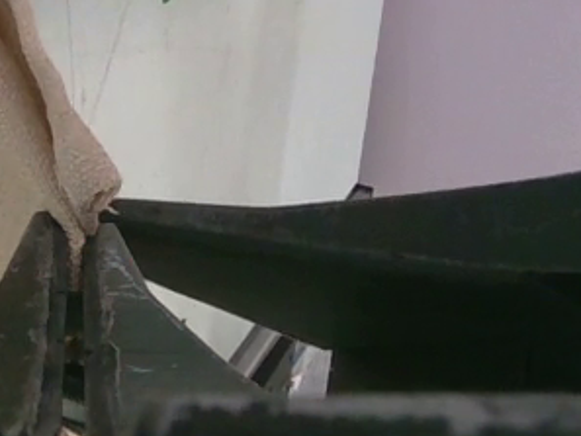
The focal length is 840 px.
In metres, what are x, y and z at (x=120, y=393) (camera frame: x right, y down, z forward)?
(-0.015, 0.015, 0.074)

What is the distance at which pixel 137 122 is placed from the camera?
1.046ft

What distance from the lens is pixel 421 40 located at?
0.709 m

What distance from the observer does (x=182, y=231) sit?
15.3 cm

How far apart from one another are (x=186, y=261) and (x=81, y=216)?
0.080ft

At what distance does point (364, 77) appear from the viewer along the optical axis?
2.199ft

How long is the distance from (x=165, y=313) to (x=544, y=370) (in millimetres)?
92

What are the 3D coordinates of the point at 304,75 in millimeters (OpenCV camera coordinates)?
(6, -86, 517)

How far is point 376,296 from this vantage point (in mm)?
161

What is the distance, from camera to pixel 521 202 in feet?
0.504

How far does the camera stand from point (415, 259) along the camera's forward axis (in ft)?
0.496

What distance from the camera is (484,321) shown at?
0.164 m

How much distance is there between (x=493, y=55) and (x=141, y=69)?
44.4 cm

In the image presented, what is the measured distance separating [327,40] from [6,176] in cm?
41.9

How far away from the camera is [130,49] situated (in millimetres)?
298

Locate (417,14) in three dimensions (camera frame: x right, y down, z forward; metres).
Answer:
(0.098, -0.163, 0.700)

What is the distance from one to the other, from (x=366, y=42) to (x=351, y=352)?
488 millimetres

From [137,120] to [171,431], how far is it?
0.292 m
